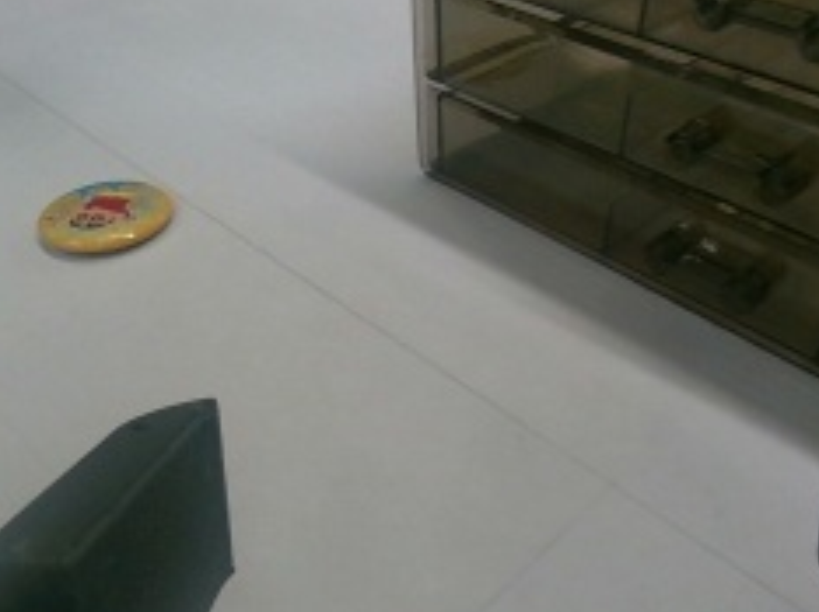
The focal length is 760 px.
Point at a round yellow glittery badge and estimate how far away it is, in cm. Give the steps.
Position in the image: (117, 215)
Endpoints: (40, 218), (169, 218)
Size in the image = 169 − 40 = 129 px
Actual size ≈ 4.4 cm
Distance = focal length × actual size ÷ size in the image = 760 × 4.4 ÷ 129 = 25.9 cm
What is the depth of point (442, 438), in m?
0.194
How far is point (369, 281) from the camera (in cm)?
23.9
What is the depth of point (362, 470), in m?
0.188
